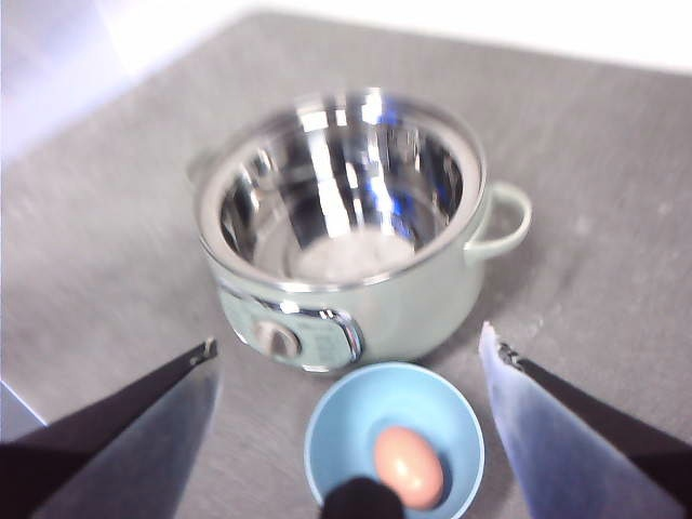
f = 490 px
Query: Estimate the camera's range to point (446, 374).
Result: 0.416 m
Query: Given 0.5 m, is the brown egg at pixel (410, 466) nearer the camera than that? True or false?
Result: true
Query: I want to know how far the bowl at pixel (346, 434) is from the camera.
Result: 0.369 m
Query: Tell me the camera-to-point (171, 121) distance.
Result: 0.748 m
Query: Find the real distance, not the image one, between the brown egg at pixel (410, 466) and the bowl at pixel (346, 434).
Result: 0.057 m
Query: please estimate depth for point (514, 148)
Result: 0.597 m
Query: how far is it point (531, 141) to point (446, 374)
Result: 0.336 m
